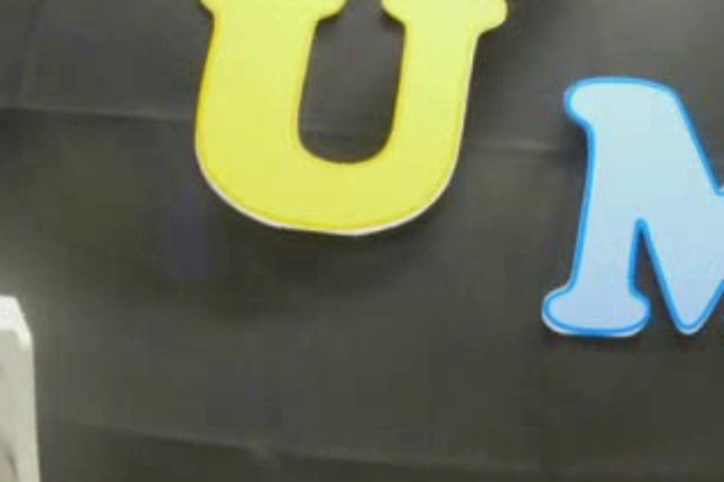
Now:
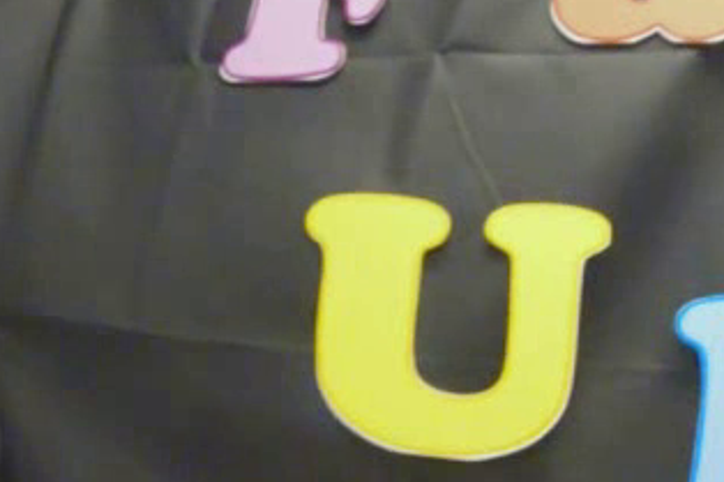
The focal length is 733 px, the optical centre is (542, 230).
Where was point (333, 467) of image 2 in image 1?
[201, 249]
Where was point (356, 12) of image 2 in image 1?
out of view
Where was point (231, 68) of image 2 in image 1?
out of view
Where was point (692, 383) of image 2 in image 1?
[579, 162]
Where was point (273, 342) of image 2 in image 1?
[151, 111]
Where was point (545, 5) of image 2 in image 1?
out of view
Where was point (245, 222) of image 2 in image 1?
out of view
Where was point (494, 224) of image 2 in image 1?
out of view
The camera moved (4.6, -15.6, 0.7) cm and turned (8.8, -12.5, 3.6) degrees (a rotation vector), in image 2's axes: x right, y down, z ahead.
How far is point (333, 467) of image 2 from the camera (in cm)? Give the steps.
Same point in image 1: (201, 249)
Lens distortion: too large to triangulate
Estimated depth ≈ 80.0 cm
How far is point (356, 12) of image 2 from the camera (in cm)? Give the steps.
Same point in image 1: out of view, so can't triangulate
Estimated depth ≈ 94.3 cm
